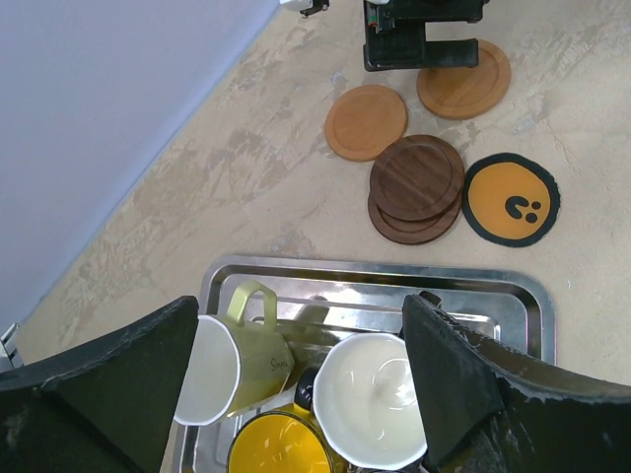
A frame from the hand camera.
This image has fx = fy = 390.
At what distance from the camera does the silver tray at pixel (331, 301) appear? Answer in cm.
38.8
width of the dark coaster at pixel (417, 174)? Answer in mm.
89
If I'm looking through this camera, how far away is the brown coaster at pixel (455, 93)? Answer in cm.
38.9
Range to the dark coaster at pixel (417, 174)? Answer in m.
0.371
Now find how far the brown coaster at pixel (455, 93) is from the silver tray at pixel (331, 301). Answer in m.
0.246
